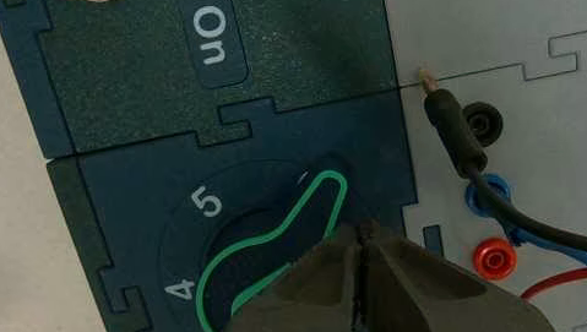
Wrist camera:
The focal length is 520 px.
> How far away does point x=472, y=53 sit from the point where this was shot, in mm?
About 149 mm
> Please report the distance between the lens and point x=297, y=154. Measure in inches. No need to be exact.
About 6 in
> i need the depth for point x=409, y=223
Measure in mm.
About 166 mm
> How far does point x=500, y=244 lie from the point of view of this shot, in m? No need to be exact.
About 0.16 m
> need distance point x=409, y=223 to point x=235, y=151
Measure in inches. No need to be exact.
About 2 in
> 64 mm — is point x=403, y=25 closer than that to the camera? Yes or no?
No
